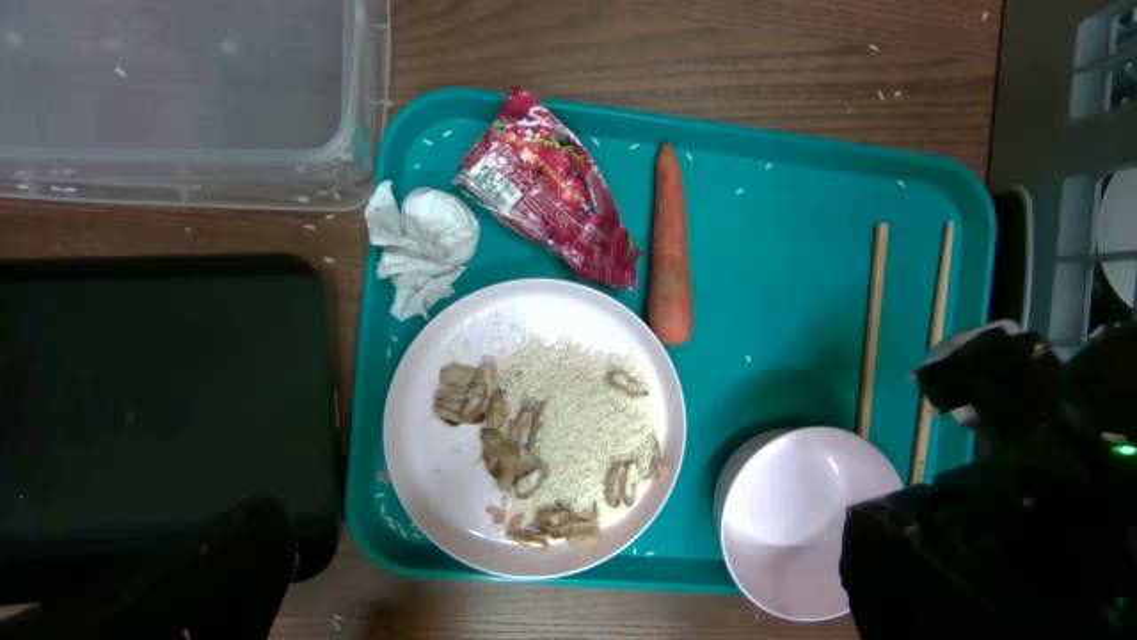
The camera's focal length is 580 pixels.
1. Thinking about their actual sizes, which is smaller, the crinkled red snack wrapper or the white dinner plate at 551,310?
crinkled red snack wrapper
2. in this photo, which way does the white tissue have to slide to end up at the tray at 791,194: right or left?
right
3. If the robot picked up the tray at 791,194, which way would it have to carry it in the image to reach the orange carrot, down or up?
down
4. In camera-relative terms, what left/right, up/down and forward/back movement carries the crinkled red snack wrapper at 530,176 to the position of the white tissue at 423,237? [metres]
left by 0.060, down by 0.040 and back by 0.021
5. The white dinner plate at 551,310 won't move. To reach it, does the tray at 791,194 go up or down in the image?
down
6. I need the white tissue at the orange carrot. Do I move it left or right in the picture?
right
